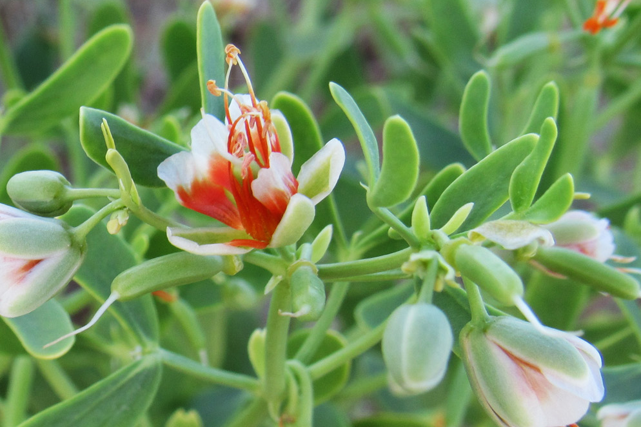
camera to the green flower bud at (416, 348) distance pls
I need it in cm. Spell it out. Nine centimetres
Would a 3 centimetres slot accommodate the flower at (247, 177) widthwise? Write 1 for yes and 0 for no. 1
